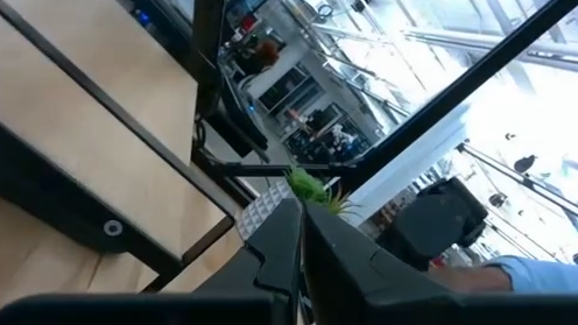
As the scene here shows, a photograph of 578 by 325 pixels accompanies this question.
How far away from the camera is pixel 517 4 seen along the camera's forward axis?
106.35 inches

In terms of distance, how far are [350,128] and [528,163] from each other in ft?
5.331

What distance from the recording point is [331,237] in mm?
80

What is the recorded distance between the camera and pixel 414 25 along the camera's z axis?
3843mm

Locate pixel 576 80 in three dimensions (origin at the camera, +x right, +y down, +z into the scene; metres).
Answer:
(2.105, -0.602, 2.852)

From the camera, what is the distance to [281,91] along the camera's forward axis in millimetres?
3866

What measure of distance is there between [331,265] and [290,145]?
3844 mm

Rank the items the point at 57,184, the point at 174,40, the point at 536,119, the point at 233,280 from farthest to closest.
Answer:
the point at 536,119 > the point at 174,40 > the point at 57,184 > the point at 233,280

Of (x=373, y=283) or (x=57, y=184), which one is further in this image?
(x=57, y=184)

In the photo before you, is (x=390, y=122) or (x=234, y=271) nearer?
(x=234, y=271)

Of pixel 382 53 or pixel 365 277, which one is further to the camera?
pixel 382 53

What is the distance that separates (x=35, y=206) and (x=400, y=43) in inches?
156.85

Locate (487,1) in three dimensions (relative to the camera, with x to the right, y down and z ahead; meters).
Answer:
(1.528, -1.242, 2.935)

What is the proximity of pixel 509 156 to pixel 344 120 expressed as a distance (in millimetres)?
1572

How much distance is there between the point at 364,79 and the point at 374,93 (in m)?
0.185

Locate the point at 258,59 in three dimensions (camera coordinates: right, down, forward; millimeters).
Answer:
(-310, -1016, 3689)

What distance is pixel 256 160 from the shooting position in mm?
1056

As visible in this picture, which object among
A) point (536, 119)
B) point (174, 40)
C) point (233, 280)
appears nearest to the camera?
point (233, 280)

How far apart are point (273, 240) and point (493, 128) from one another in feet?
13.270

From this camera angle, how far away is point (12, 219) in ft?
0.959

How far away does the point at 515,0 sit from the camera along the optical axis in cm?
271.1

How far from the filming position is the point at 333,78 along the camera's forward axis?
394.6 cm

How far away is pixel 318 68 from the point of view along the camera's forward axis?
393.2 centimetres
